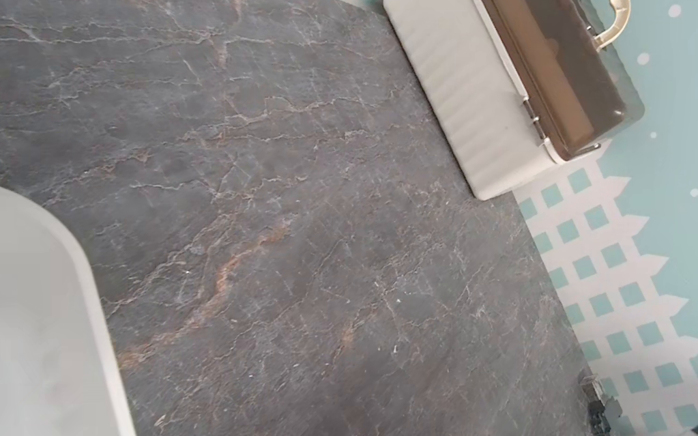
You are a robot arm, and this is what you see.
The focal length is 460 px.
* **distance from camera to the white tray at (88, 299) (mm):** 226
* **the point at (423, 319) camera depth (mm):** 456
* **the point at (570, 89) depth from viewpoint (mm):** 514
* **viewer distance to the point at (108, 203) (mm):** 318
